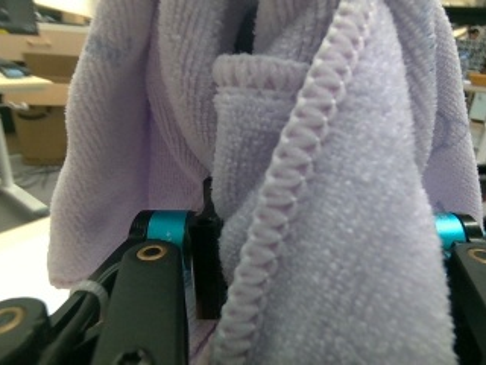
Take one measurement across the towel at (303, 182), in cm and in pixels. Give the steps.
True size: about 12.8 cm
Opposite edges: (58, 182), (477, 182)
Size in pixels = 477 - 58 = 419 px
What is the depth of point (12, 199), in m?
1.60
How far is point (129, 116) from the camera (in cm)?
9.5
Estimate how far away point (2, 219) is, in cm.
152.1
